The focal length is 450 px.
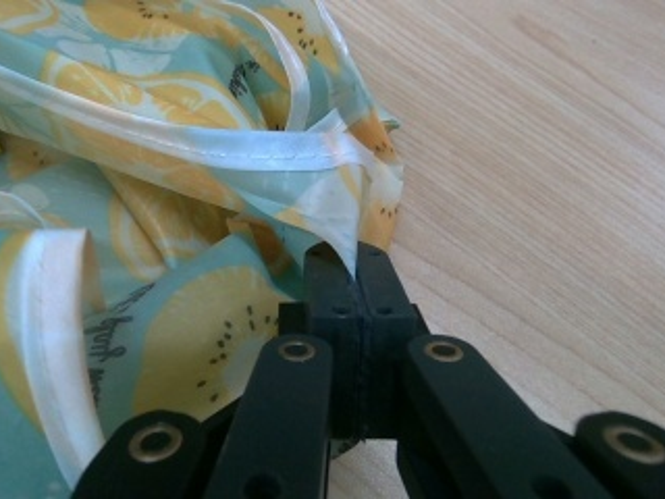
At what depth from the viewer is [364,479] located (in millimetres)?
114

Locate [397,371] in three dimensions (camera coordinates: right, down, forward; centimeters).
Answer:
(1.1, 2.1, 7.9)

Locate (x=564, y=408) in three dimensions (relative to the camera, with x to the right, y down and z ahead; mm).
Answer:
(63, 44, 128)

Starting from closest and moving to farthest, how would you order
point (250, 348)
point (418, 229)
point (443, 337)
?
point (443, 337)
point (250, 348)
point (418, 229)

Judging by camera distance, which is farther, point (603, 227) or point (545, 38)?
point (545, 38)

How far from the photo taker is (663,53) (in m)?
0.17

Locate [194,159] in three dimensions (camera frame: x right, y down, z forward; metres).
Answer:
(-0.030, -0.020, 0.097)

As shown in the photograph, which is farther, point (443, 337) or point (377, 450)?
point (377, 450)

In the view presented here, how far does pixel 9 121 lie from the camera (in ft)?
0.35

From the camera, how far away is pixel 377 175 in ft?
0.41

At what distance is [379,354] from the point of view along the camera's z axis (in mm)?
80

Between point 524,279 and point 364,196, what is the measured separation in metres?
0.06

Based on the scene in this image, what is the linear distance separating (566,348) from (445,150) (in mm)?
70

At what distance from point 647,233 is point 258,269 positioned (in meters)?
0.12

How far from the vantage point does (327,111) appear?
13.4 cm

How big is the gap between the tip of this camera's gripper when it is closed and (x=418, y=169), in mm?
56

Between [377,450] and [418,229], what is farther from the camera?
[418,229]

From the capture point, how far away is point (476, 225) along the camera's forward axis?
5.67 inches

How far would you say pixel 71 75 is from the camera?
0.10 meters

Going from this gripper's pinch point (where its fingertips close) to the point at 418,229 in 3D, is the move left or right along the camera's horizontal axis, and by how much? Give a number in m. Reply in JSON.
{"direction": "right", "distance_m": 0.025}

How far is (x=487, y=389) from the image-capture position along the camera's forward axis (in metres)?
0.06

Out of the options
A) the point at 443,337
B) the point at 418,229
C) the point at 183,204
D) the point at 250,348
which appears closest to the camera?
the point at 443,337

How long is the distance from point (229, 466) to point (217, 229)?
8.4 cm

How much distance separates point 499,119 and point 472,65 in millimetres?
24

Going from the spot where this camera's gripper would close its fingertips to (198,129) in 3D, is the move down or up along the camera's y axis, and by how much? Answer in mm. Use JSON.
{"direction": "up", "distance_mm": 33}

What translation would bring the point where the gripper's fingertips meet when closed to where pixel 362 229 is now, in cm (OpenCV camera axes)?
(0.6, -1.2, 0.5)

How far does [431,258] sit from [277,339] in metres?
0.08
